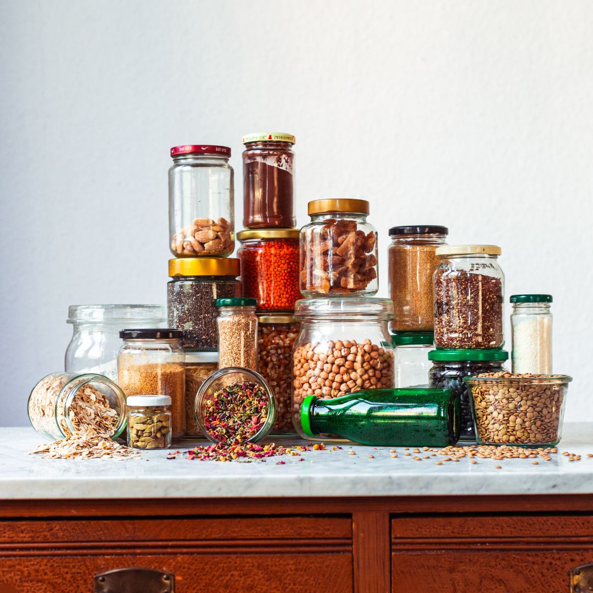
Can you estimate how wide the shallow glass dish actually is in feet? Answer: 0.3 feet
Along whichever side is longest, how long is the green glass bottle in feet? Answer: 0.5 feet
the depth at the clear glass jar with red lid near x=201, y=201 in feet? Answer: 4.5 feet
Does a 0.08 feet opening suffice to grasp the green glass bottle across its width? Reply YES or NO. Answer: NO
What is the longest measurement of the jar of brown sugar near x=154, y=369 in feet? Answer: 0.4 feet
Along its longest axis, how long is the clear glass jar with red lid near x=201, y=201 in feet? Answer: 0.4 feet
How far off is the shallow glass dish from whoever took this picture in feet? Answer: 3.9 feet
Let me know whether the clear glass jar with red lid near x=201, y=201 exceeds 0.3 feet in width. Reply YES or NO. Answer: NO
